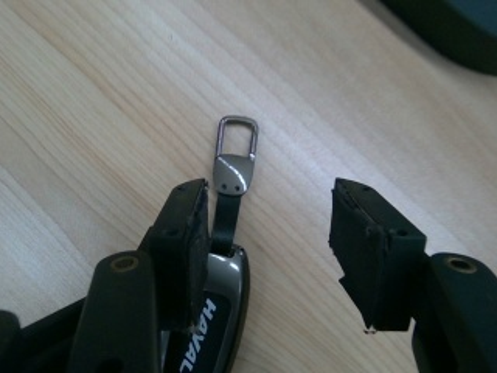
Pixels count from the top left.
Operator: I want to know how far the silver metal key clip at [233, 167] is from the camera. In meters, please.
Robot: The camera is 0.175 meters from the silver metal key clip at [233, 167].
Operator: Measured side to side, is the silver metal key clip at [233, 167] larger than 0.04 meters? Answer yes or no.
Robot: No
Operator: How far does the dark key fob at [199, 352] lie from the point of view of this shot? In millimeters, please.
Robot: 163 millimeters.
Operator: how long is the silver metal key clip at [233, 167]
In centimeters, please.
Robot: close to 4.3 centimeters
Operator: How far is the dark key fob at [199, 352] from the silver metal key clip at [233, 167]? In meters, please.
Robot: approx 0.092 meters
